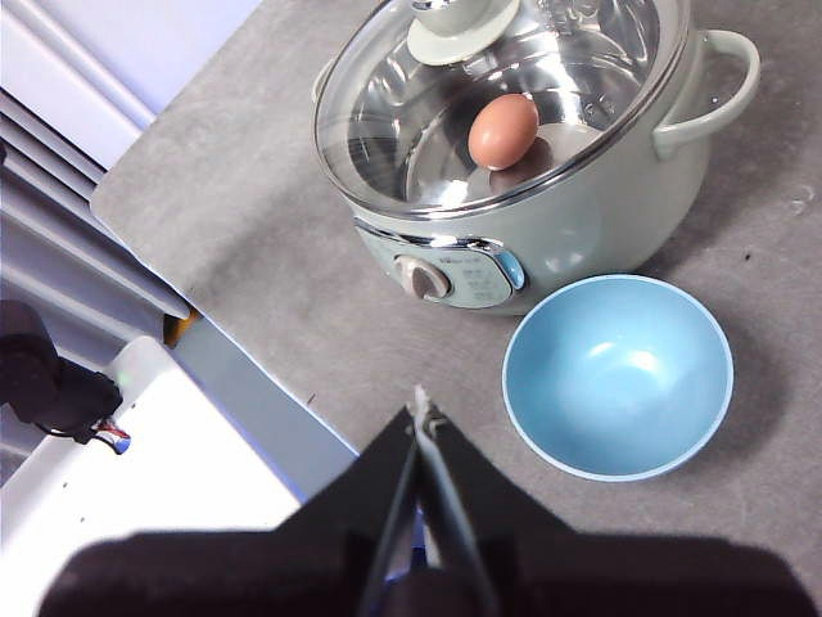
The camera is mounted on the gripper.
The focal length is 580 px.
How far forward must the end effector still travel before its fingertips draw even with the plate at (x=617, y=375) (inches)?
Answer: 8.1
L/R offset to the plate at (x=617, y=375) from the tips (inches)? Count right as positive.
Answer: +4.8
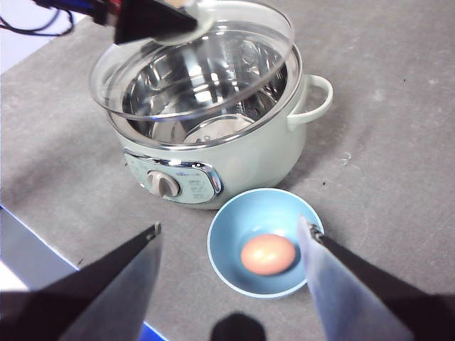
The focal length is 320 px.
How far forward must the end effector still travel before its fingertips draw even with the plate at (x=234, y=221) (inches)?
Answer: 8.3
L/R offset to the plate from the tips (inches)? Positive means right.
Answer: +0.1
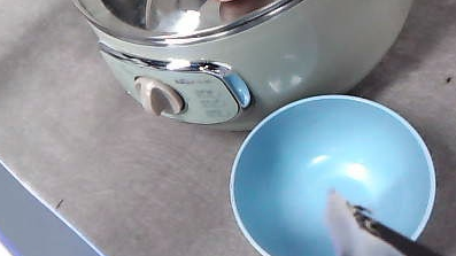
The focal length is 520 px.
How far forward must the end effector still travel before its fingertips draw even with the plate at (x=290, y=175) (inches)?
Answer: 8.5
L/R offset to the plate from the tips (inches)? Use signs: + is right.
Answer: +3.7
